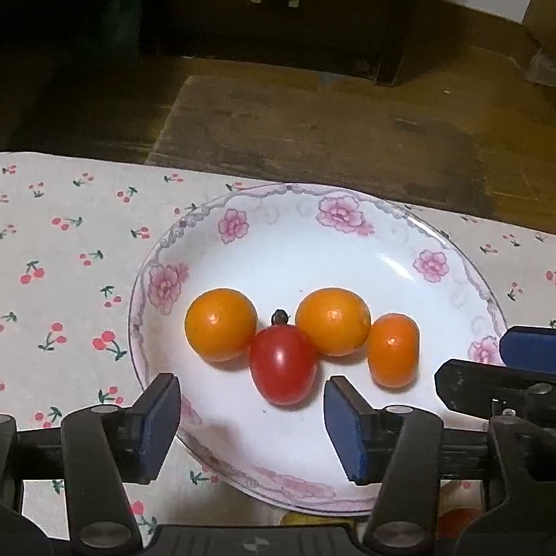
Q: Which vertical direction in the frame gets the flowered white plate seen at (273, 242) over to the tomato seen at (284, 363)?
A: Down
Q: Does the tomato seen at (284, 363) span less than 0.68 inches in width?
A: No
